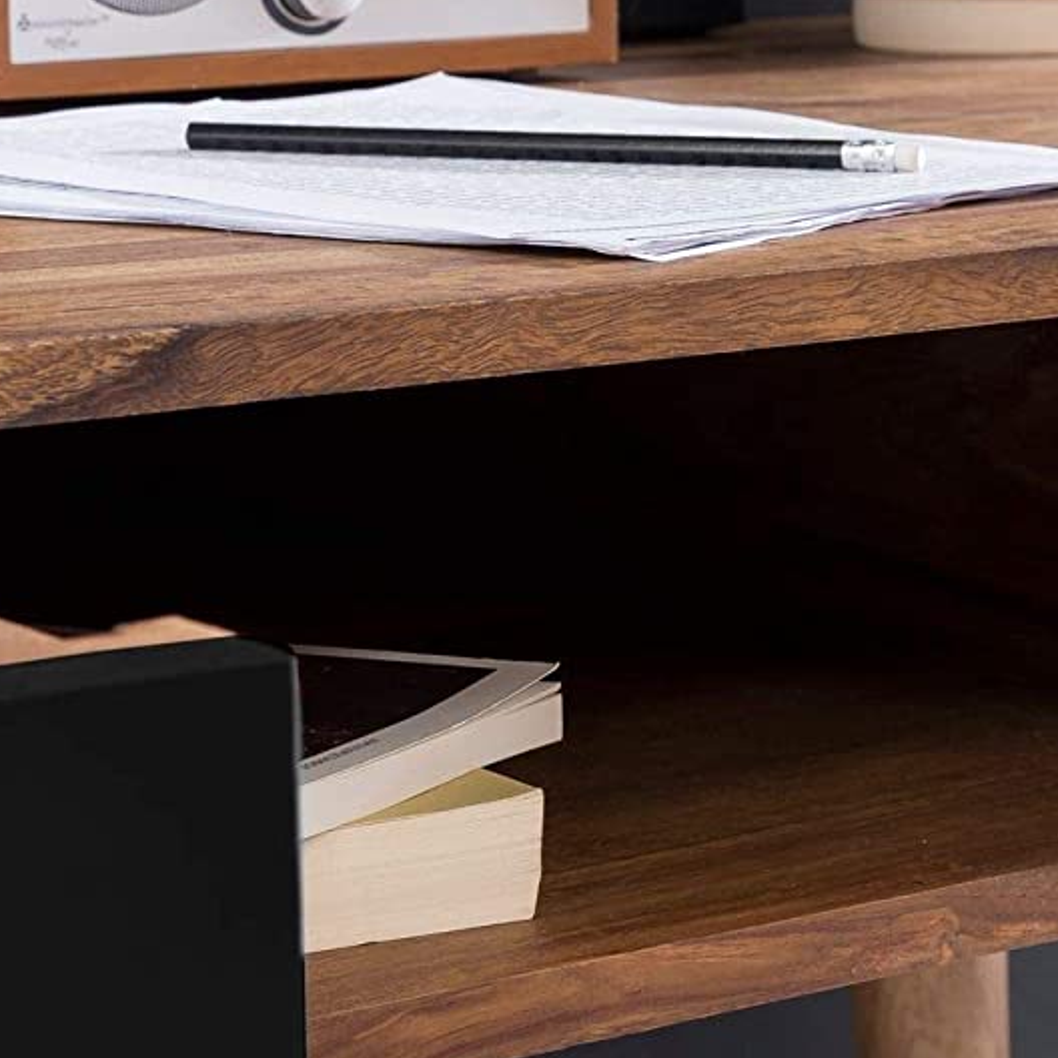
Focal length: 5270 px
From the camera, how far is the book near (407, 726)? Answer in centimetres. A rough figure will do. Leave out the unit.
113
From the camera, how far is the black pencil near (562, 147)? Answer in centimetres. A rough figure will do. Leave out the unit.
120
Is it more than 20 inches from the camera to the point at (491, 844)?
yes
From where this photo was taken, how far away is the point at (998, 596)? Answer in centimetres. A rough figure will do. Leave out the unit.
132
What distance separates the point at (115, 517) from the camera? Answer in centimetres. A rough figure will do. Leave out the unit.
156
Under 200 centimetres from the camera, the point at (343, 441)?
yes
